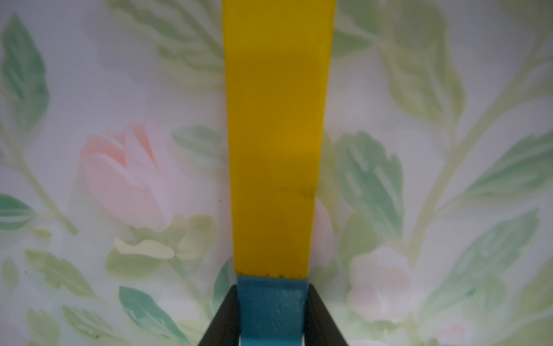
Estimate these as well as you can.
Depth comparison between pixel (x=172, y=309) and the blue end block at (x=271, y=302): which is farther? -> pixel (x=172, y=309)
I want to know how far the floral mat at (x=449, y=90) is from the camera. -> 2.6 inches
Depth to pixel (x=74, y=179), please. -> 3.4 inches
Depth to pixel (x=454, y=182), please. -> 3.1 inches
